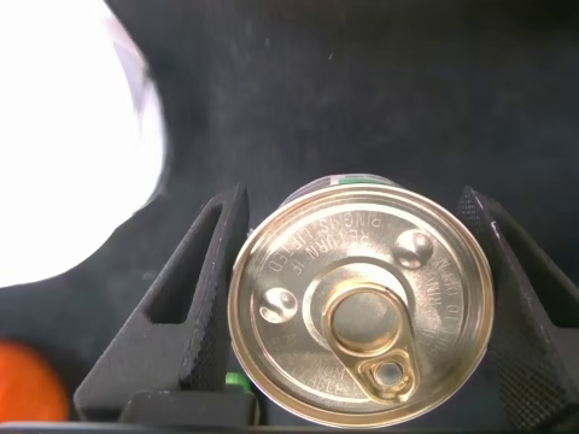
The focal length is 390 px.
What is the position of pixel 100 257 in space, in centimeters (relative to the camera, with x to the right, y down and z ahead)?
(-7.7, 1.7, 16.6)

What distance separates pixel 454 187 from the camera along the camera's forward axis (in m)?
0.138

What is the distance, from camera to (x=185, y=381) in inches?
3.02

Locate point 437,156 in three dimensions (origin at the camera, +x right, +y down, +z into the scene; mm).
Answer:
(53, -22, 137)

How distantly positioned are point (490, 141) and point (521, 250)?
47 millimetres

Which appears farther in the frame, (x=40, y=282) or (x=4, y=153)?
(x=40, y=282)

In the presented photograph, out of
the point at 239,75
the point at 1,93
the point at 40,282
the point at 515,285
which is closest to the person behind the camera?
the point at 515,285

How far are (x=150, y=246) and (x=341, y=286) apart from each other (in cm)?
9.0

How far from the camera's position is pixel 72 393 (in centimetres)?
18.4

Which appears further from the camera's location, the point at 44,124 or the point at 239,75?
the point at 239,75

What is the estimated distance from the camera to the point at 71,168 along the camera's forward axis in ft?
0.401

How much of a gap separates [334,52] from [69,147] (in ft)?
0.293

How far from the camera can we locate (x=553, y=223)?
135mm

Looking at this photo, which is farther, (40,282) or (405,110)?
(40,282)

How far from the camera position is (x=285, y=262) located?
0.108 m

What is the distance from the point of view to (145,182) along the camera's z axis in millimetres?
148

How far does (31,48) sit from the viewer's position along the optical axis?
117mm

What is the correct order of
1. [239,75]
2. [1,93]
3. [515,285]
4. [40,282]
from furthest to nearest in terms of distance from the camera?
[40,282], [239,75], [1,93], [515,285]

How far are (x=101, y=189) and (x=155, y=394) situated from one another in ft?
0.240

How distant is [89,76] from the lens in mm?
117

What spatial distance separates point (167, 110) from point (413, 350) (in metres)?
0.118

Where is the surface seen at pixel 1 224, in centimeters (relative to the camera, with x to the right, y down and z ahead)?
(-8.9, 0.2, 12.9)

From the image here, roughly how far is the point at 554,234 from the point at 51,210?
0.562 feet
